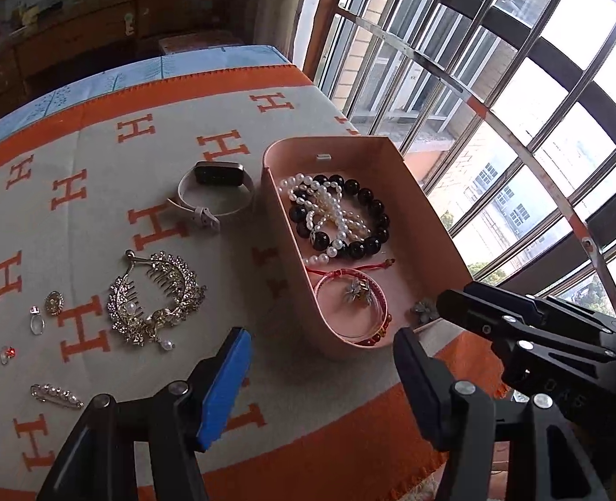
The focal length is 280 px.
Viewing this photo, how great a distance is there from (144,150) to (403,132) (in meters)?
0.634

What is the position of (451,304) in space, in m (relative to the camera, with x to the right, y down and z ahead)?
(0.083, 0.031, 0.148)

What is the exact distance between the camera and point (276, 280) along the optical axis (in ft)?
0.692

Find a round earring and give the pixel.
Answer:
(53, 303)

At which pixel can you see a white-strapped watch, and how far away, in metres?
[216, 190], 0.242 metres

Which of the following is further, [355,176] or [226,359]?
[355,176]

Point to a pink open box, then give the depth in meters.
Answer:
(284, 241), 0.196 meters

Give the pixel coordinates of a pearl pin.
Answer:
(55, 396)

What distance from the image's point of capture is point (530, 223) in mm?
409

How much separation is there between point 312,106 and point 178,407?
0.370 meters

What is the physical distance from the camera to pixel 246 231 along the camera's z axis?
0.746 feet

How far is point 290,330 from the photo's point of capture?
0.194 metres

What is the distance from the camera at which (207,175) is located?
23.2 centimetres

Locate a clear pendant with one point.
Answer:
[36, 322]

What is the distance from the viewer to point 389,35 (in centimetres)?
53.3

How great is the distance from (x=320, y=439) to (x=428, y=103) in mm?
642

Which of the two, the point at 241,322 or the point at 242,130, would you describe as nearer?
the point at 241,322

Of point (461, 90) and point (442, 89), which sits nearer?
point (461, 90)

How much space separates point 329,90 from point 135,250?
0.892m

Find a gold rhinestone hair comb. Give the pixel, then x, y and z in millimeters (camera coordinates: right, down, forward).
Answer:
(155,297), at (-111, 33, 183)

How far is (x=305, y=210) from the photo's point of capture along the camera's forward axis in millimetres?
233

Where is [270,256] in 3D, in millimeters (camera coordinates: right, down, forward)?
(-29, 5, 221)

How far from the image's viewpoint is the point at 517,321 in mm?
109
